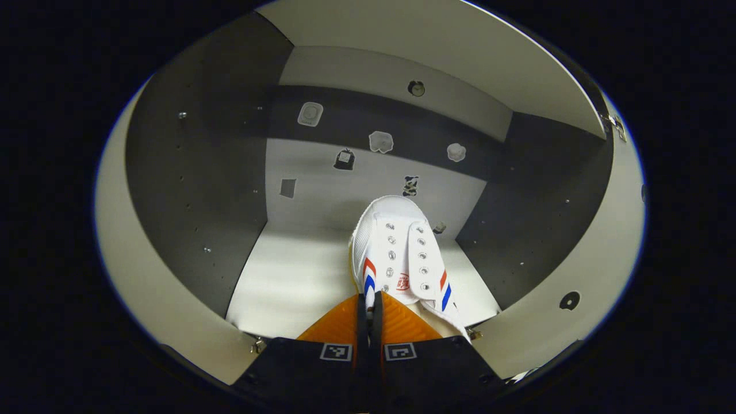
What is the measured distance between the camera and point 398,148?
325mm

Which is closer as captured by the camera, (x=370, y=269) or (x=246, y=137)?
(x=370, y=269)

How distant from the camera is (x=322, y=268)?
28.6 centimetres

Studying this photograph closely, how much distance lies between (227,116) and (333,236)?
315mm

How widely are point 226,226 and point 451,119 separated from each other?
0.435m

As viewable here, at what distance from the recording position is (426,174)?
36.4 centimetres

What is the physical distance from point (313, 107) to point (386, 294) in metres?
0.321

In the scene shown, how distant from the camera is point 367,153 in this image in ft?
1.065

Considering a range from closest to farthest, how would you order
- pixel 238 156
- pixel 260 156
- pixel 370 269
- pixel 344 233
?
pixel 370 269 < pixel 238 156 < pixel 260 156 < pixel 344 233

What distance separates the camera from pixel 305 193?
0.353 meters

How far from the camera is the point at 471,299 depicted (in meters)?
0.287

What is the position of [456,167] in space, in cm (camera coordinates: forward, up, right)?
(35.9, 10.2, 19.5)

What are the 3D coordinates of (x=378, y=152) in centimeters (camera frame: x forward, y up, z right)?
(32.6, 11.8, 2.0)

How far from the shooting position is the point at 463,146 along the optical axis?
0.333m

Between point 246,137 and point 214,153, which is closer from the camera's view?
point 214,153

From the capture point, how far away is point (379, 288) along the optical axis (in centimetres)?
13.7

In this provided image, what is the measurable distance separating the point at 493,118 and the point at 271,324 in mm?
582

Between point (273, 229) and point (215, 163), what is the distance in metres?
0.227

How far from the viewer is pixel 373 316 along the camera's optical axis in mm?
95

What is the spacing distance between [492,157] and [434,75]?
0.252m

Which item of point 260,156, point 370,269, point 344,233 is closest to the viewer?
point 370,269

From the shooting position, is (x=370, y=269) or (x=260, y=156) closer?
(x=370, y=269)

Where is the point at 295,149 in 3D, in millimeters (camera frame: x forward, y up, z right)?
(302, 121, -132)
